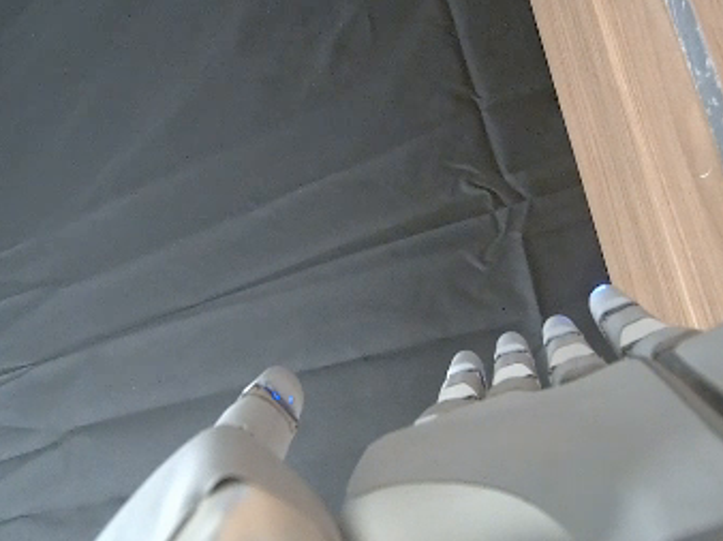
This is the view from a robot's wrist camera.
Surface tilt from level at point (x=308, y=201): 89°
